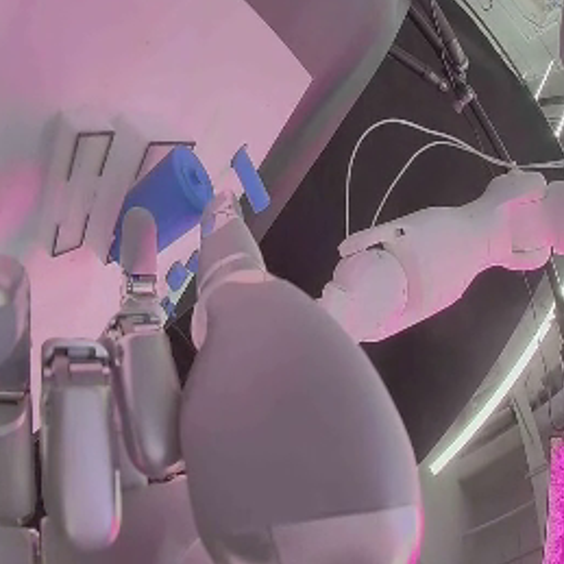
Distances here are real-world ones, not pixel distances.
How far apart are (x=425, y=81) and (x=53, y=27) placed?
0.76m

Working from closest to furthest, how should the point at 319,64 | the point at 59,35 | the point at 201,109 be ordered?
the point at 59,35 → the point at 201,109 → the point at 319,64

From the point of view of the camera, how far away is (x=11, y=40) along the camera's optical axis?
4.8cm

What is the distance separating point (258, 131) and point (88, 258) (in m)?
0.18

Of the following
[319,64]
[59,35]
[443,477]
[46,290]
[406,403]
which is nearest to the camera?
[59,35]

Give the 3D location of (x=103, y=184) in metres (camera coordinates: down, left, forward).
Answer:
(-0.036, 0.075, 0.109)

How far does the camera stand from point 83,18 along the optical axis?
0.07 meters

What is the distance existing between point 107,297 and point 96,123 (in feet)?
0.48

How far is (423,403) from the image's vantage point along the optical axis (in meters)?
1.09

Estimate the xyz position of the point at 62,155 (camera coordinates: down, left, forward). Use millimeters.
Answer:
(-41, 79, 85)

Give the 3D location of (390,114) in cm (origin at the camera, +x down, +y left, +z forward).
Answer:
(-32.0, -27.9, 67.8)

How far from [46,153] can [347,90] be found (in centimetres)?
50.3

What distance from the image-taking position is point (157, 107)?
127 millimetres

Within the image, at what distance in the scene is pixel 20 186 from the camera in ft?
0.26

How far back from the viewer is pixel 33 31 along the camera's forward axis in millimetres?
53

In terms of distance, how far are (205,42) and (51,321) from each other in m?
0.17

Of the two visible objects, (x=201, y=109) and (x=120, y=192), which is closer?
(x=120, y=192)

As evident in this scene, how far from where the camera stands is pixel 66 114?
0.08m

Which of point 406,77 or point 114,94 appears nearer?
point 114,94

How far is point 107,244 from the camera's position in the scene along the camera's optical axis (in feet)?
0.44

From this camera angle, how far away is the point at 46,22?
0.181 ft

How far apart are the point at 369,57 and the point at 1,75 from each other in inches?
21.33
